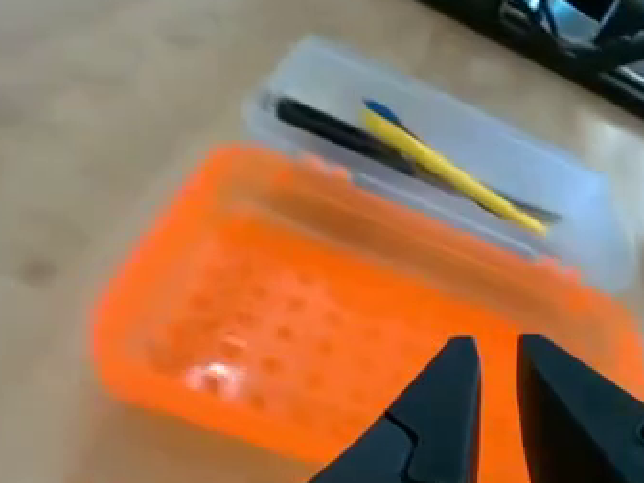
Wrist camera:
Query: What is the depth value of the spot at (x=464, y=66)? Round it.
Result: Roughly 57 cm.
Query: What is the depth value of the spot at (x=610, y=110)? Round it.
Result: Roughly 63 cm.
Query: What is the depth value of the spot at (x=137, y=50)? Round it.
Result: Roughly 39 cm.
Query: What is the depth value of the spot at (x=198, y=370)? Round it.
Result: Roughly 23 cm.
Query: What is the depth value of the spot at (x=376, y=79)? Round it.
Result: Roughly 47 cm.
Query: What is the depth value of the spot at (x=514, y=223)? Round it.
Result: Roughly 37 cm.
